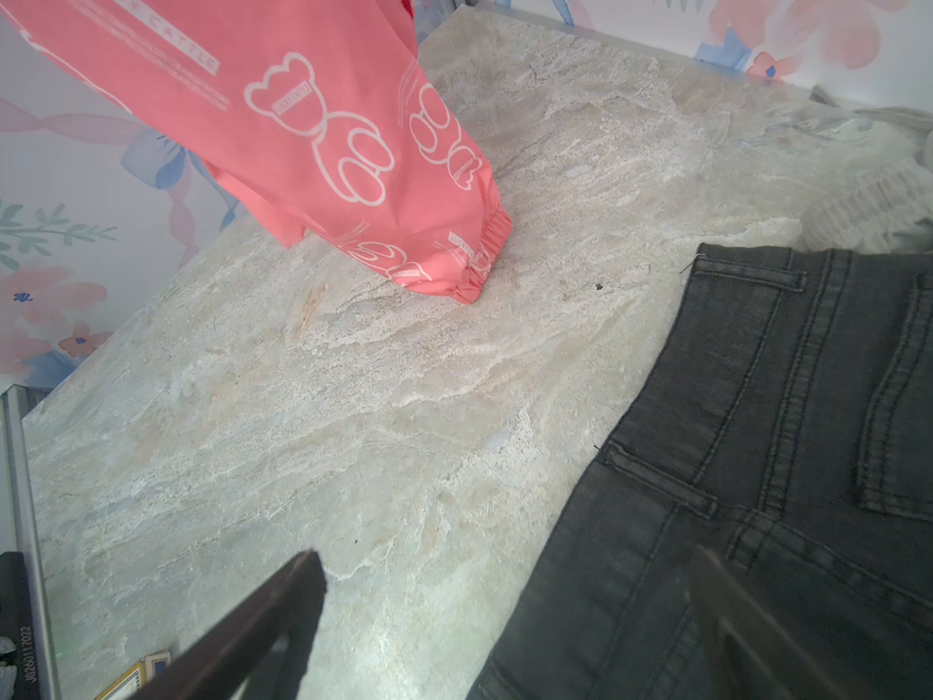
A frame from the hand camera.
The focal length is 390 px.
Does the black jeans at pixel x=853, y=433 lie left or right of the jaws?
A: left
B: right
B
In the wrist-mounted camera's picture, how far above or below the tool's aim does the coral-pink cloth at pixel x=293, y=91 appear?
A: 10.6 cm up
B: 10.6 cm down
A
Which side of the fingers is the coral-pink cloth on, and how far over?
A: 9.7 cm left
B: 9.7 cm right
A
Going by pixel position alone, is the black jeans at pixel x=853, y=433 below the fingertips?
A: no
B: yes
A
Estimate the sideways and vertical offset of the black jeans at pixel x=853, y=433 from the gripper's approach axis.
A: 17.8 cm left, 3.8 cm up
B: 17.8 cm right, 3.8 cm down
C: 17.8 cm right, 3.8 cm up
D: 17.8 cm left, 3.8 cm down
B
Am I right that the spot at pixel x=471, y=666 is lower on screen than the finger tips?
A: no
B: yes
B
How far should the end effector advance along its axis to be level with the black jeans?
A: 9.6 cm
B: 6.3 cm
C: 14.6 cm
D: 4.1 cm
A
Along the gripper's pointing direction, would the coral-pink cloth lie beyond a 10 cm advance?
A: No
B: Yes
B
